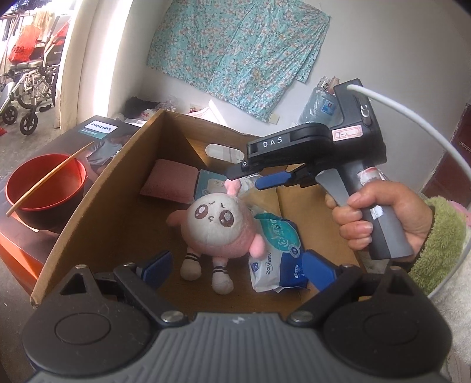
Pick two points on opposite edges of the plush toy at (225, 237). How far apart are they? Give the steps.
Real span ≈ 9.7 cm
Opposite edges: (187, 253), (255, 225)
Span in the image = √((255 − 187)² + (253 − 225)²) = 74 px
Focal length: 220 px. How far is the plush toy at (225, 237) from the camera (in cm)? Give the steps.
Depth = focal length × real span / span in the image = 220 × 9.7 / 74 = 28.8 cm
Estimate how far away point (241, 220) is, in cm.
27.5
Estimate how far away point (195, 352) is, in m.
0.045
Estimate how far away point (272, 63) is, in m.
1.591
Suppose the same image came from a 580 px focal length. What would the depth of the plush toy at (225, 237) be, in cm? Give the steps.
Depth = focal length × real span / span in the image = 580 × 9.7 / 74 = 76.0 cm
